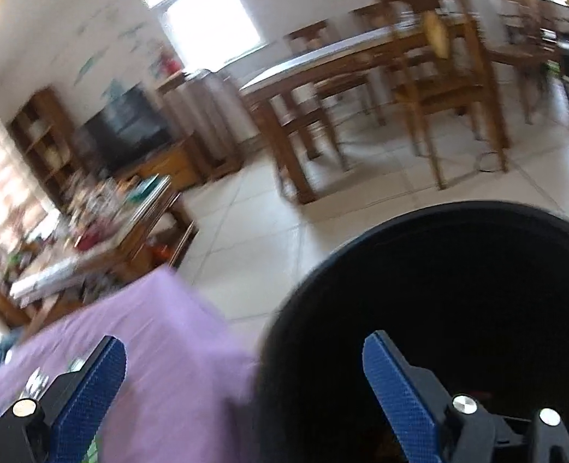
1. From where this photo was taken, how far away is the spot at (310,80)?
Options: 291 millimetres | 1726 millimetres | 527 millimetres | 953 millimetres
1726 millimetres
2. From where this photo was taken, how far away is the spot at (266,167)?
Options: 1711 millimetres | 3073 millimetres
3073 millimetres
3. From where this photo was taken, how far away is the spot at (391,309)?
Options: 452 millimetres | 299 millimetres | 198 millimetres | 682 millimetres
299 millimetres
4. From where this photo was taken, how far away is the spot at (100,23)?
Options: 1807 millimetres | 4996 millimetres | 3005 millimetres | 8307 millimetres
3005 millimetres
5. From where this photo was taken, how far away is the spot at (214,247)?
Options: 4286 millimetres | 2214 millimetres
2214 millimetres
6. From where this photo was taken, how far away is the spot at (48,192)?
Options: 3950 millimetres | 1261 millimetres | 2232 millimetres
3950 millimetres
